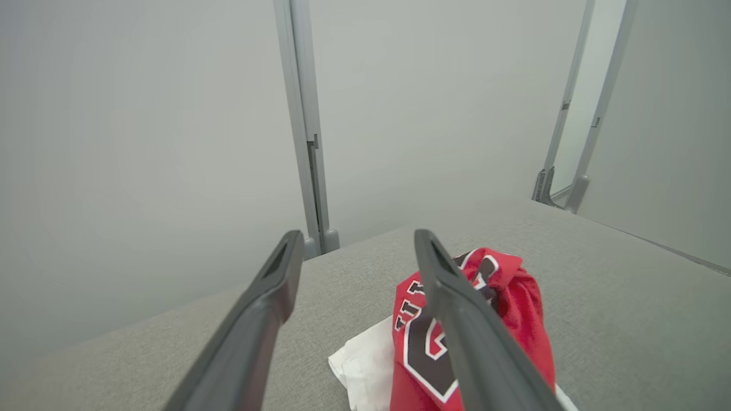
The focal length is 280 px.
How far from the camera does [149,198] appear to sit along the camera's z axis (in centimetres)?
52.2

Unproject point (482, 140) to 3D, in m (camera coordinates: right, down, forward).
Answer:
(0.392, -0.259, 0.932)

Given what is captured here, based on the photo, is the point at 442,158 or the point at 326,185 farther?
the point at 442,158

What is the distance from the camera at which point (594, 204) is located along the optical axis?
3.456 ft

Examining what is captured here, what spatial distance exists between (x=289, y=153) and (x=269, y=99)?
11.8 centimetres

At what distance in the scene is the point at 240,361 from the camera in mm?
61

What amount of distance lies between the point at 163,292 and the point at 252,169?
1.101ft

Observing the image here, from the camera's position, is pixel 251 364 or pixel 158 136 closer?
pixel 251 364

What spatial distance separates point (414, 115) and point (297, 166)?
0.350 metres

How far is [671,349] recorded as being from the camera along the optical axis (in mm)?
285

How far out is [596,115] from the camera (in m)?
0.976

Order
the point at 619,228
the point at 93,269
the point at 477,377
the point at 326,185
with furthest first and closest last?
the point at 619,228 > the point at 326,185 > the point at 93,269 > the point at 477,377

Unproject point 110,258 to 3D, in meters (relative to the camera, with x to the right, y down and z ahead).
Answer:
(-0.493, 0.079, 0.524)

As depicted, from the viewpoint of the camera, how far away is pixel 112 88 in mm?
434

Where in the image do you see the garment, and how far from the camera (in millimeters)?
[513, 308], 178 millimeters

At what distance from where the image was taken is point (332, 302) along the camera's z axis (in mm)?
362

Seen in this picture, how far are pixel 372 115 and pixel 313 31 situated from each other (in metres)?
0.225

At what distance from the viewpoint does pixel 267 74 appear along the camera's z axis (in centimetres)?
54.6
